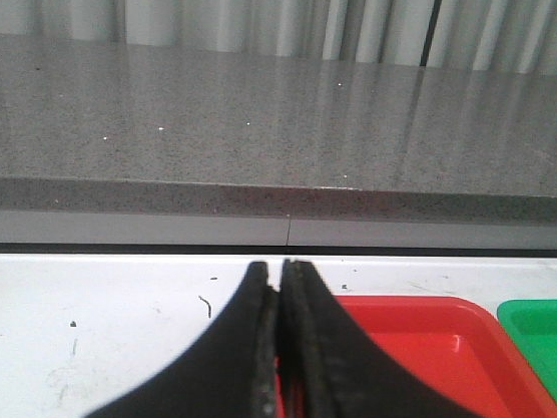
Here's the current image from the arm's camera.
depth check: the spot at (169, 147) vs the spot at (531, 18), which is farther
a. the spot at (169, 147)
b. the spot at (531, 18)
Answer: b
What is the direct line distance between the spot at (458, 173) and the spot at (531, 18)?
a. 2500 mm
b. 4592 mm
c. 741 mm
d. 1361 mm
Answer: c
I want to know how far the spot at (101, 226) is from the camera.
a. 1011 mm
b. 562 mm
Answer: b
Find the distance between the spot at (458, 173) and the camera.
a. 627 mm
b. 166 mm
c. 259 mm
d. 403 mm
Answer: a
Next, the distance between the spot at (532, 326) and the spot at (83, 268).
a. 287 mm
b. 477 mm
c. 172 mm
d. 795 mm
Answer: b
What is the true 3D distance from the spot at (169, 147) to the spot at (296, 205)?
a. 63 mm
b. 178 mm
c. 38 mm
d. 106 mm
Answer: b
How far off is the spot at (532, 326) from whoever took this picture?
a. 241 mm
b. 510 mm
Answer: b
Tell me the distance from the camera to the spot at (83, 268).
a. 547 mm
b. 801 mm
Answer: a
